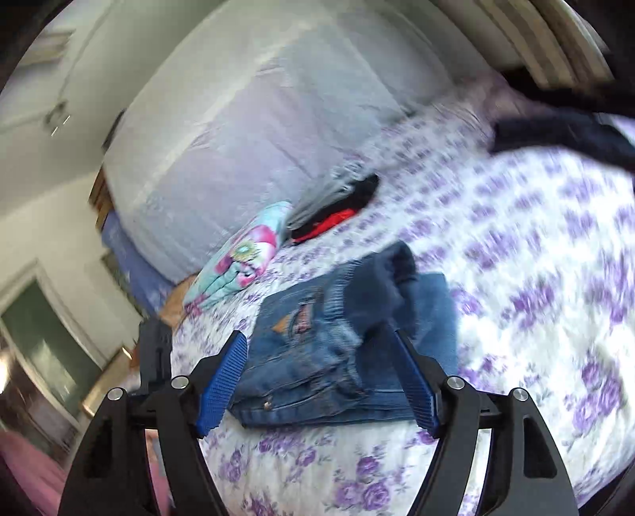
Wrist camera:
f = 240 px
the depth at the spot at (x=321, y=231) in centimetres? The camera's distance to the spot at (x=321, y=231) comes out to 67.4 centimeters.
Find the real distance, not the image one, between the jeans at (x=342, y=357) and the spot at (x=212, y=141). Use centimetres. The Euclidean distance from the jeans at (x=342, y=357) to the spot at (x=212, y=141) measures 105.1 centimeters.
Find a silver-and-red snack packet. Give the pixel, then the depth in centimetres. I'd need a view that shows the silver-and-red snack packet, and this one doesn't.
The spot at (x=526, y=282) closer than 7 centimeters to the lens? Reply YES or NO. NO
